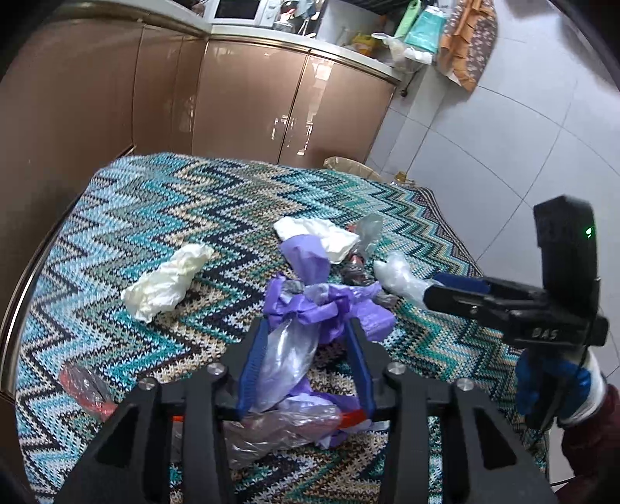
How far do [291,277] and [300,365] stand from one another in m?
0.102

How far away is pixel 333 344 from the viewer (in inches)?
6.89

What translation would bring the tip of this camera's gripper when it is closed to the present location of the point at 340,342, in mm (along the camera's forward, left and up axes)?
(46, -26, -29)

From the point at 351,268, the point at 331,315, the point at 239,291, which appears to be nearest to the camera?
the point at 331,315

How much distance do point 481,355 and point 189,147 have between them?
1231mm

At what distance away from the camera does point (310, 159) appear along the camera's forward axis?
3.751 ft

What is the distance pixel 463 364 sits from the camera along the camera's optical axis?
0.623 feet

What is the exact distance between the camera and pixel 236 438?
0.288ft

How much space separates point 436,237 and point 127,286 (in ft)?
1.360

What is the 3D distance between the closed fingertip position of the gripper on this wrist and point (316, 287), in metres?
0.022

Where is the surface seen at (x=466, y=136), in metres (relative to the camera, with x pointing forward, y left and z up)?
(0.686, -0.627, 0.485)

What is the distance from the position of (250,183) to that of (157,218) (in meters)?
0.130

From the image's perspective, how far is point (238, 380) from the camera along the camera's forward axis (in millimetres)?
74

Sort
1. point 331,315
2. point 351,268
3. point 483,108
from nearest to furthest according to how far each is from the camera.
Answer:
point 331,315, point 351,268, point 483,108

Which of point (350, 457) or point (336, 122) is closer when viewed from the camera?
point (350, 457)

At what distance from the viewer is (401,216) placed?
36.1cm

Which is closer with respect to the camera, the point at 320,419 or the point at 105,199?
the point at 320,419

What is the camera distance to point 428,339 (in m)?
0.203

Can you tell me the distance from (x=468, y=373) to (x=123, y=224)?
1.269 ft

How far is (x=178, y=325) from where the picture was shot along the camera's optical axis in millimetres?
148

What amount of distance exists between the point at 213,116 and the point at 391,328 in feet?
3.714

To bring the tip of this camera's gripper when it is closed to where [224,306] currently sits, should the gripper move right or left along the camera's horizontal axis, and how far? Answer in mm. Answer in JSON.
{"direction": "left", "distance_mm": 62}

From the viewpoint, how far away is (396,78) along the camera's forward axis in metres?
0.826

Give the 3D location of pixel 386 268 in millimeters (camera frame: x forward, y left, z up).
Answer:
(217, -76, -7)

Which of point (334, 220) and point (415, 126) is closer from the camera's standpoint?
point (334, 220)

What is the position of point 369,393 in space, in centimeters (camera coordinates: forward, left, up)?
(7.0, -2.1, -4.5)

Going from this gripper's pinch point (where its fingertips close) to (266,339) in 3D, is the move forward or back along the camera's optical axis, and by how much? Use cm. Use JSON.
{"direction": "back", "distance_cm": 1.9}
